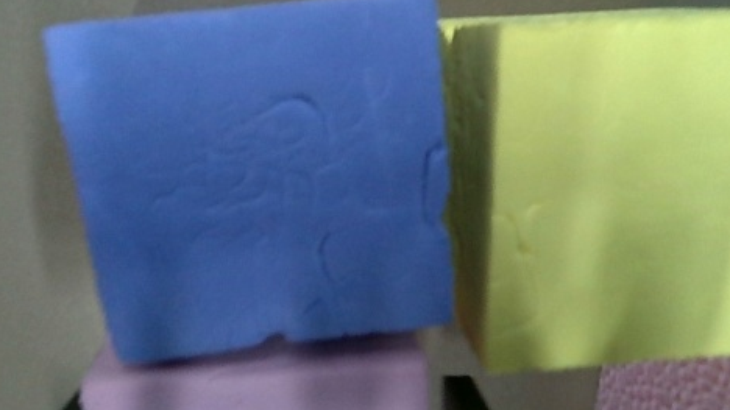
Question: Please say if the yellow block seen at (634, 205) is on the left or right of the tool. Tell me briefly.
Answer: For alignment with the yellow block seen at (634, 205), the direction of travel is right.

